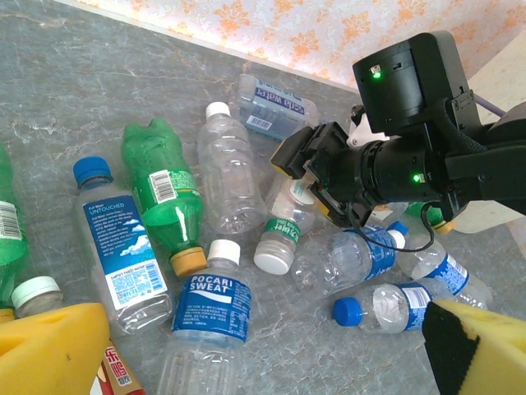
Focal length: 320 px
Grasp planning: width of the yellow cap at (x=189, y=261)? Answer in millimeters.
The true width of the yellow cap at (x=189, y=261) is 29 mm.
distance from camera to the white cap at (x=223, y=248)? Answer in millimeters.
The camera is separated from the white cap at (x=223, y=248) by 307 mm.
Find the depth of the yellow cap at (x=189, y=261). Answer in millimeters.
The estimated depth of the yellow cap at (x=189, y=261) from the camera is 289 mm.
If I'm looking through this camera, how far away is the Pocari Sweat bottle at (x=212, y=316)? Answer in millimeters.
The scene depth at the Pocari Sweat bottle at (x=212, y=316) is 255 mm.
